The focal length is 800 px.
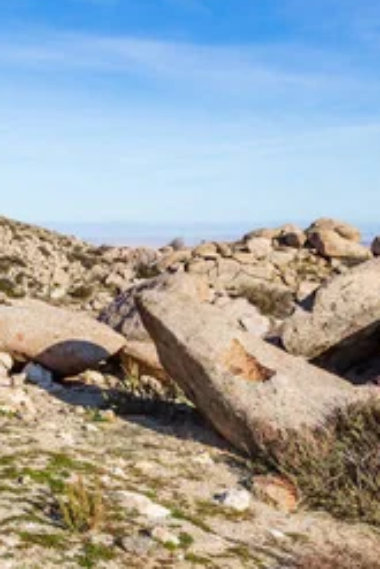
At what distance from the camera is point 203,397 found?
1214 centimetres

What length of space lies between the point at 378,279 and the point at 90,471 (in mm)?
6682

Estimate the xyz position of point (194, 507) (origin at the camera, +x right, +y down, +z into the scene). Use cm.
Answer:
(5, 254, 895)

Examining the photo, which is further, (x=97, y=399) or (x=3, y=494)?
(x=97, y=399)

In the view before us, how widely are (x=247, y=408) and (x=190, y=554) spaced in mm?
3943

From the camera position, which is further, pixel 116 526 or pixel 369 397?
pixel 369 397

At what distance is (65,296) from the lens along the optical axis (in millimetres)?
40182

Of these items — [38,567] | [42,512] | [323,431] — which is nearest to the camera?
[38,567]

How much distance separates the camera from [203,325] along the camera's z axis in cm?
1257

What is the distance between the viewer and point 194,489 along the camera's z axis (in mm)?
9629

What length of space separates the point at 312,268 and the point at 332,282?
2695 centimetres

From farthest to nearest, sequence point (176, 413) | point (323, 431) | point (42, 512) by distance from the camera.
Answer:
point (176, 413) > point (323, 431) > point (42, 512)

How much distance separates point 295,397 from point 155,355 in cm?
523

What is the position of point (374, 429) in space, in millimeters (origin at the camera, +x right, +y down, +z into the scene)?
(2460, 1951, 10605)

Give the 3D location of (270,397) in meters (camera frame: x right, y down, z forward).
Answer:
(1.16, 1.64, 11.47)

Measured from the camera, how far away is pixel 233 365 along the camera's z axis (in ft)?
39.7

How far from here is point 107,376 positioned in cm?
1647

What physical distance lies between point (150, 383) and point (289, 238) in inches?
1185

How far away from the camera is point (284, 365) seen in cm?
1224

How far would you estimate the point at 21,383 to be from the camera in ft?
48.1

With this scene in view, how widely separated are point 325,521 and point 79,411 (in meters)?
5.37

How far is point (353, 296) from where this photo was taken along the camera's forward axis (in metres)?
13.8

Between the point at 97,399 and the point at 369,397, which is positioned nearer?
the point at 369,397
